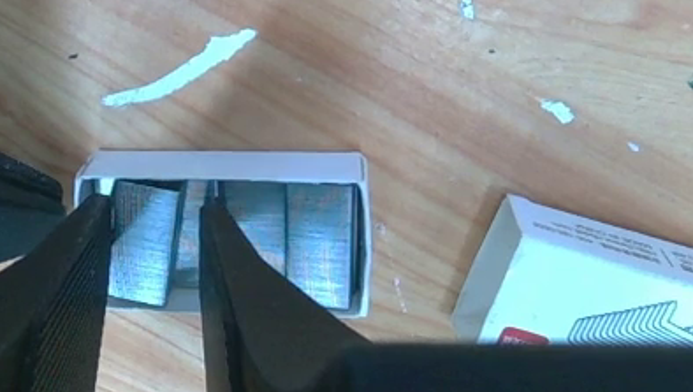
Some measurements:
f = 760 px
For this image, determine the depth of the spot at pixel 574,329.
15 cm
Camera-to-staples at 146,243 range?
15 cm
Camera distance of the spot at pixel 83,180?
14 cm
how far away is the small open white tray at 220,164 from the camera in this shot
15 cm
